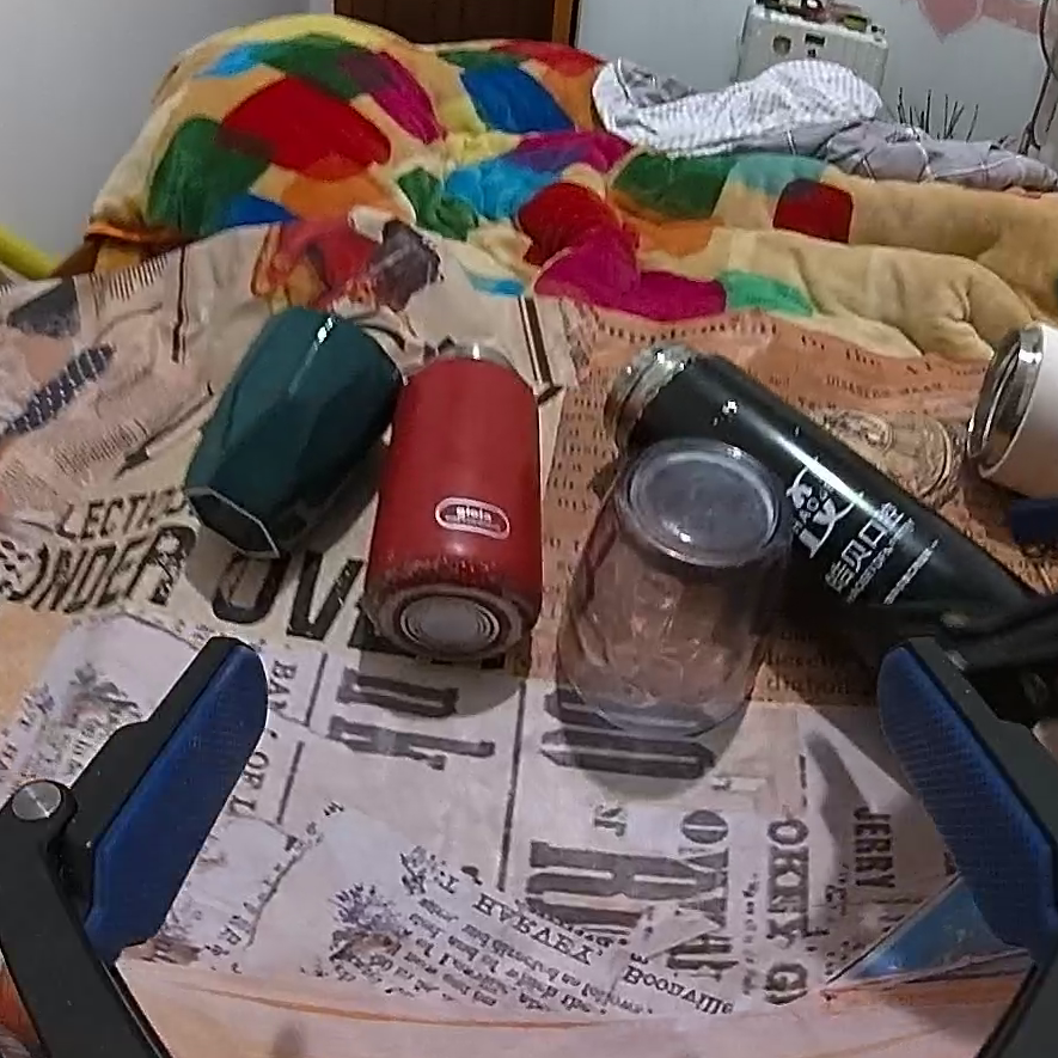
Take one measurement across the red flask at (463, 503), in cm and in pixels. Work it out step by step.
Real size ≈ 5.5 cm
Endpoints: (379, 493), (540, 513)
Size in the image = sqrt((540 - 379)^2 + (513 - 493)^2) = 162 px
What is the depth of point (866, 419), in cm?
36.4
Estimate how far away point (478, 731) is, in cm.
23.4
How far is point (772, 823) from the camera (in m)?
0.213
